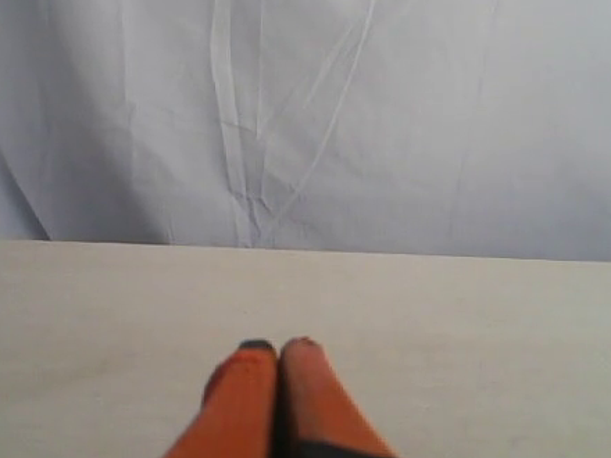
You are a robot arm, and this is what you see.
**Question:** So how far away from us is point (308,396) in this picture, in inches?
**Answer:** Somewhere near 3.8 in.

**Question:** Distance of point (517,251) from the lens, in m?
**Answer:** That's 0.936 m.

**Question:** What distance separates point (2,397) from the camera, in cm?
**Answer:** It's about 45.7 cm away.

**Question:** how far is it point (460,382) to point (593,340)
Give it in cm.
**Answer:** Close to 15.8 cm.

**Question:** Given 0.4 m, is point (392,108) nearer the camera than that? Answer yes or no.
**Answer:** no

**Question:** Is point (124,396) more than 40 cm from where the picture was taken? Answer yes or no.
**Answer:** yes

